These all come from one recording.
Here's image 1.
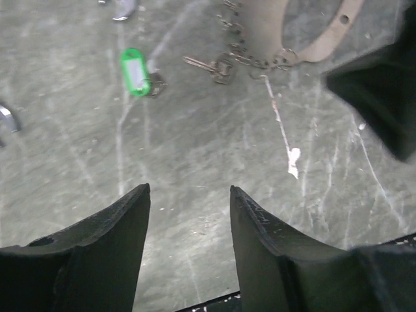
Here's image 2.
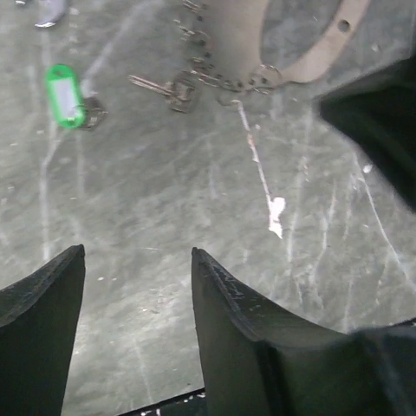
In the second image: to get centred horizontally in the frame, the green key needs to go right.
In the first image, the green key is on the left.
